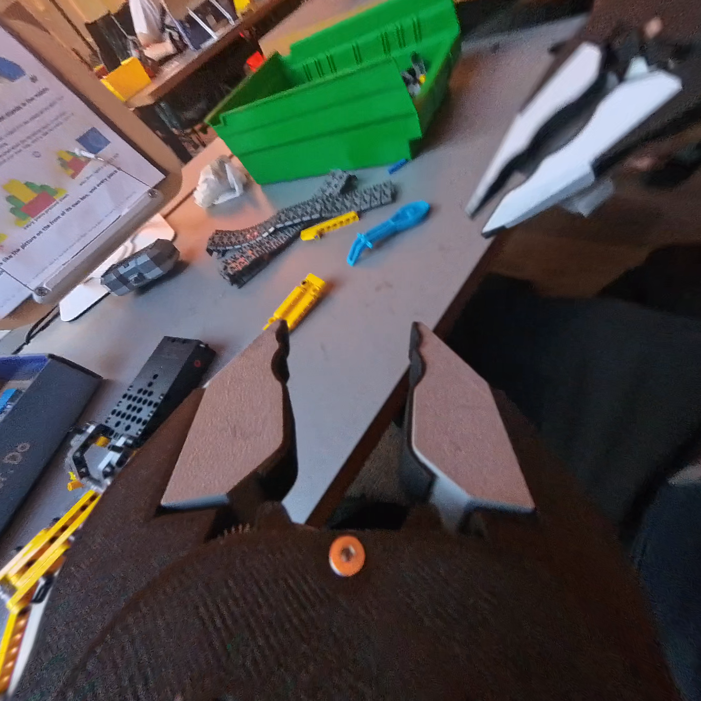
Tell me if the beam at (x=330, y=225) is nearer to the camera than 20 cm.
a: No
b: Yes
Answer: a
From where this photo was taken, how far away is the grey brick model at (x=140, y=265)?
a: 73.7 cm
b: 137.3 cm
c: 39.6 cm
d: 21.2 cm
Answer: c
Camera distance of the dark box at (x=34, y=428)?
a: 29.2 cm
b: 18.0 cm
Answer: a
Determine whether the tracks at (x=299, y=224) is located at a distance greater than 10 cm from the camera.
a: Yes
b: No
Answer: a
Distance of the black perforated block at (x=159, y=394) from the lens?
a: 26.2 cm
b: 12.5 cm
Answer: a
